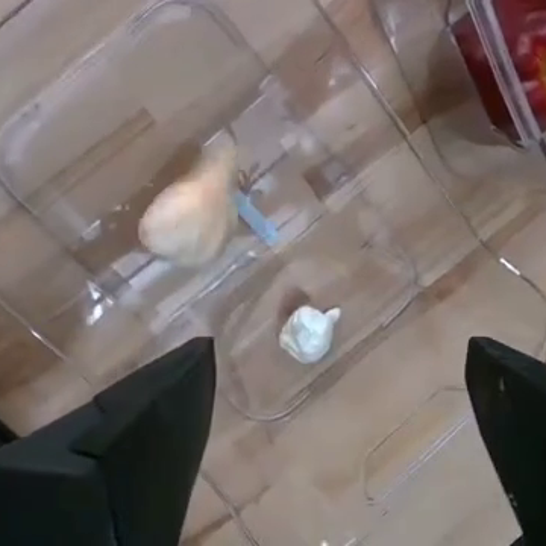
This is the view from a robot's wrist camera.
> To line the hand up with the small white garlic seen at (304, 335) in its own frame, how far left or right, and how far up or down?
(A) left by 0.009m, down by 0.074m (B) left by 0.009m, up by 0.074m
(A)
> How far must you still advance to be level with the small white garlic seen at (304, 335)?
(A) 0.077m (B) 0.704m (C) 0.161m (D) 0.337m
(C)
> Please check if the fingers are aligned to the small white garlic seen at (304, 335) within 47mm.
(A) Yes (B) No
(B)
